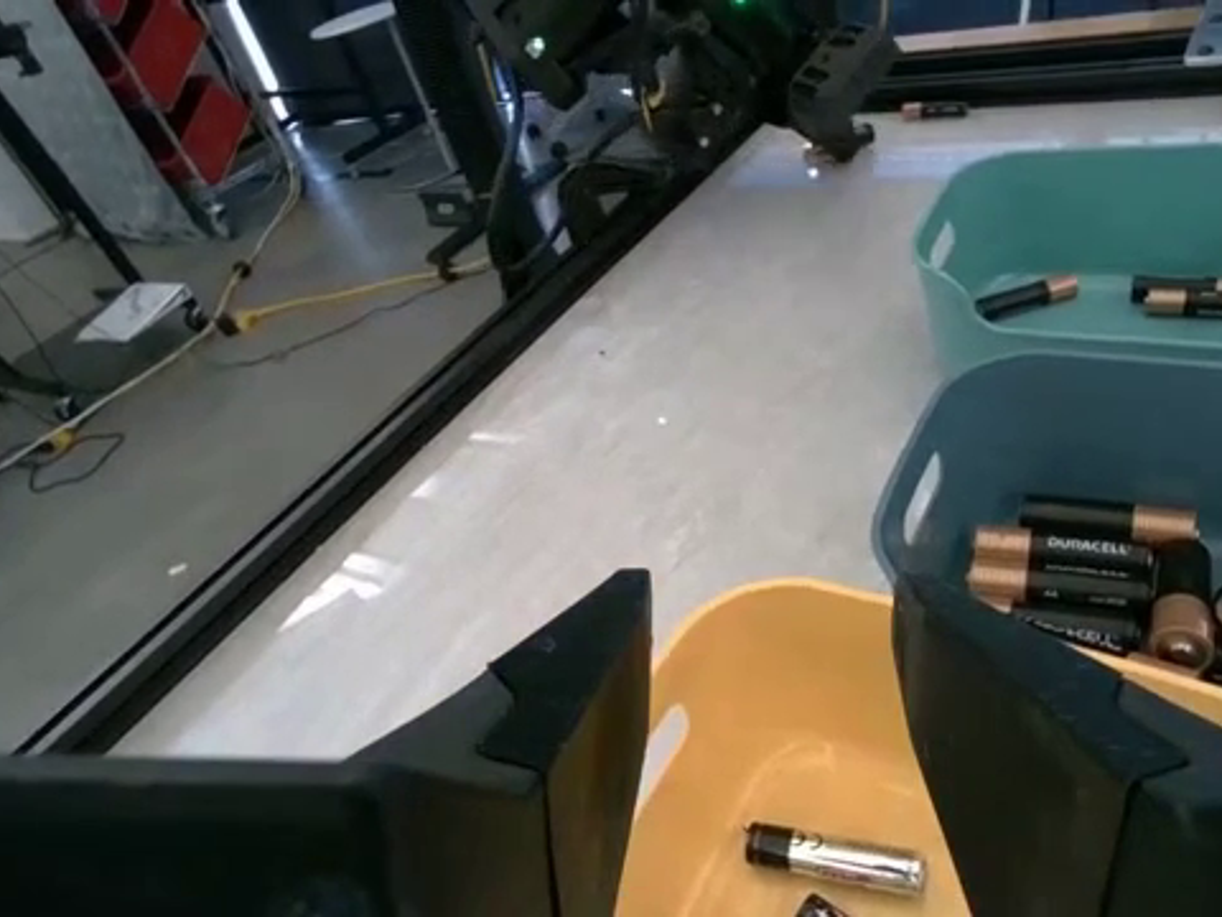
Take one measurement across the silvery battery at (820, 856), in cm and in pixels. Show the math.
Real size ~ 4.4 cm
Edges: (746, 842), (924, 877)
Size in the image = sqrt((924 - 746)**2 + (877 - 842)**2) = 181 px
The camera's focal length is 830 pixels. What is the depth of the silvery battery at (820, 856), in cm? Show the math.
Depth = focal length * real size / size in the image = 830 * 4.4 / 181 = 20.2 cm
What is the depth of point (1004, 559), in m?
0.25
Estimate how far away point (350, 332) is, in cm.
267.8
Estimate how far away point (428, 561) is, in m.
0.34
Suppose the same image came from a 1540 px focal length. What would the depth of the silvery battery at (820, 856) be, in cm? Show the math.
Depth = focal length * real size / size in the image = 1540 * 4.4 / 181 = 37.4 cm
